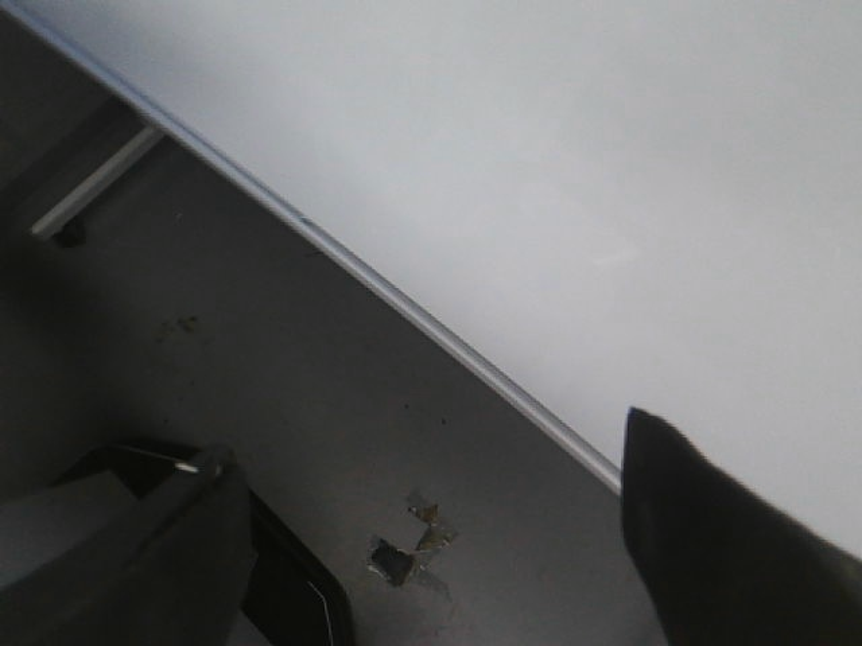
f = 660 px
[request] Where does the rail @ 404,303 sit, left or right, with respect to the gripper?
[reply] Left
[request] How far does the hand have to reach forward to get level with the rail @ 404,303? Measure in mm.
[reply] 352 millimeters
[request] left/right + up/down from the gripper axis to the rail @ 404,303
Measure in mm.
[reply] 22 millimeters to the left; 95 millimeters down
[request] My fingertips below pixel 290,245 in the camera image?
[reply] Yes
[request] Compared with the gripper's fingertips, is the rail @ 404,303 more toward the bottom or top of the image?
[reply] Top
